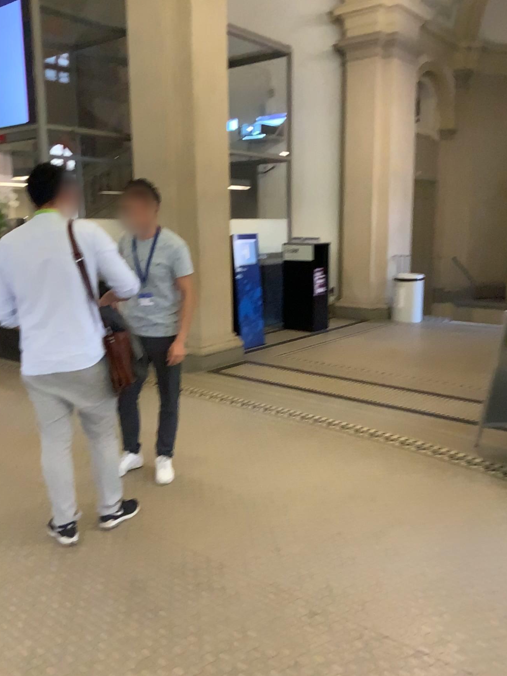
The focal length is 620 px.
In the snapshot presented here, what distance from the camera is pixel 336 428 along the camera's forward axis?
4.56m

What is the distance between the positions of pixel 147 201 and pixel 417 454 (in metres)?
2.36

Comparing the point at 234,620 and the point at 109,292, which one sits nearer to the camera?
the point at 234,620

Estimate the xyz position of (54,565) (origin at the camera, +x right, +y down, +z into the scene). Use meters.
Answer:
(-0.91, 1.04, 2.82)

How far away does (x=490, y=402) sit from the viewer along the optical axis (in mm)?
4398

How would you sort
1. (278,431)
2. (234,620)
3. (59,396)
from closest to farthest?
(234,620), (59,396), (278,431)

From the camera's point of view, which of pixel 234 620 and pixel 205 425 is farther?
pixel 205 425

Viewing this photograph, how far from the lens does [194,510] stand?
334 centimetres

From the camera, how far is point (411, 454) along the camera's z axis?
409 cm

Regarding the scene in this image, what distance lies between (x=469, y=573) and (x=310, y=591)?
72cm

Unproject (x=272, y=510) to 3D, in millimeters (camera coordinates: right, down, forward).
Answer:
(101, 929, 3342)

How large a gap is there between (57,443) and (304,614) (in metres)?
1.38

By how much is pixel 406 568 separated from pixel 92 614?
1360 millimetres

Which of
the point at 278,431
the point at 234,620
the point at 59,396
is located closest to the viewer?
the point at 234,620

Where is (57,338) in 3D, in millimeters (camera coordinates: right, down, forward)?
(-881, 3, 2766)

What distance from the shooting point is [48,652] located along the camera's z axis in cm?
224

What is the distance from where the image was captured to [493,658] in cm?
221

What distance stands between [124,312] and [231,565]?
1.42 metres

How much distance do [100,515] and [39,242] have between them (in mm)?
1391

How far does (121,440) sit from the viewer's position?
4.04 meters

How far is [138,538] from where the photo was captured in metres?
3.03

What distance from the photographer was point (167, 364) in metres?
3.61
